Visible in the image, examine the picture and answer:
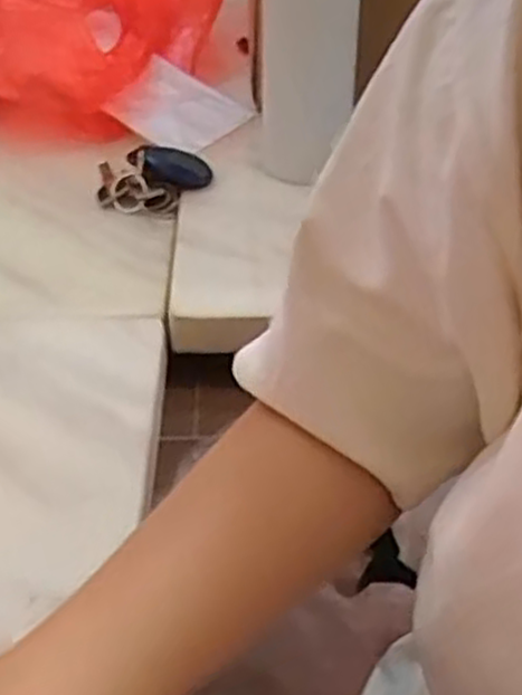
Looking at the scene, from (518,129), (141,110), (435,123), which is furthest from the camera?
(141,110)

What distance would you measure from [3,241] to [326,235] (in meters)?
0.382

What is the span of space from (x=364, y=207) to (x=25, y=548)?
0.240m

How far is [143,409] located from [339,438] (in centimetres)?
18.3

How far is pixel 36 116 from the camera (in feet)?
2.295

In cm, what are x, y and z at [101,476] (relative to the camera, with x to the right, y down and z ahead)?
(-8.2, 6.6, 44.9)

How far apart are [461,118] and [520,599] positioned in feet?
0.451

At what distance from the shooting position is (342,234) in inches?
11.26

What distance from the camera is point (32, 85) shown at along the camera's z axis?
688mm

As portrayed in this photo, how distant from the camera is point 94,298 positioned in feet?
1.820

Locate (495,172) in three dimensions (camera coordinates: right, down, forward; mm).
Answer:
(65, -49, 234)

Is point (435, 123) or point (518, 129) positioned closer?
point (518, 129)

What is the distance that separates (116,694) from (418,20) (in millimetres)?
219

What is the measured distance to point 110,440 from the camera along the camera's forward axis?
46.8cm

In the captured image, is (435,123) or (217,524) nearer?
(435,123)

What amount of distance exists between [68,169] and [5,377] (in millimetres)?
237

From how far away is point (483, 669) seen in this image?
11.15 inches

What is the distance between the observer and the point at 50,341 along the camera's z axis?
0.530 metres

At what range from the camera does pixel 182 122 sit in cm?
72.9

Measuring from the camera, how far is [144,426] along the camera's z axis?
476 mm

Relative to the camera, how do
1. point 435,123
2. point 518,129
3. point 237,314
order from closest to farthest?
1. point 518,129
2. point 435,123
3. point 237,314

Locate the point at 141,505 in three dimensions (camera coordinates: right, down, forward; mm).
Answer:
(-60, 79, 438)

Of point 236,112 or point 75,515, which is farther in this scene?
point 236,112
